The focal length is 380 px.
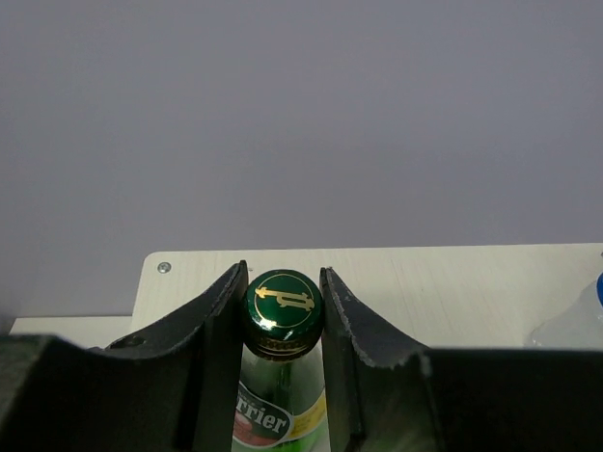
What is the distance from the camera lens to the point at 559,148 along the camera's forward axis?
474 millimetres

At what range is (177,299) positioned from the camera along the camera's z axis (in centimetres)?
32.8

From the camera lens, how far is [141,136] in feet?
1.349

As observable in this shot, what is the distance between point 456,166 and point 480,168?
0.112ft

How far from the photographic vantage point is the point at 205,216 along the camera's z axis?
0.508m

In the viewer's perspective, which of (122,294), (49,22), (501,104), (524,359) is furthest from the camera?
(122,294)

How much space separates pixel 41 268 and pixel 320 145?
45.8 cm

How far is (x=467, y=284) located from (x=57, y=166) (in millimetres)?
465

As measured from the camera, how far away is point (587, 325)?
10.21 inches

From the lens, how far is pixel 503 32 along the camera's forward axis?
35.9cm

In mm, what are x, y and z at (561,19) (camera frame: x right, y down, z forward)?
(245, -195, 355)

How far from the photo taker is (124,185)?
46.0 centimetres

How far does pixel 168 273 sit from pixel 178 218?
6.87 inches

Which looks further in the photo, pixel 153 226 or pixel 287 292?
pixel 153 226

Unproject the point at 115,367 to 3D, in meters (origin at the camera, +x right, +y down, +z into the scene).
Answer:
(-0.016, 0.012, 0.032)

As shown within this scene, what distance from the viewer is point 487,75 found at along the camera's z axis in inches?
15.41

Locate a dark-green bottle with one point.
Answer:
(280, 382)

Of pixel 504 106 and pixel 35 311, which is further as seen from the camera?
pixel 35 311
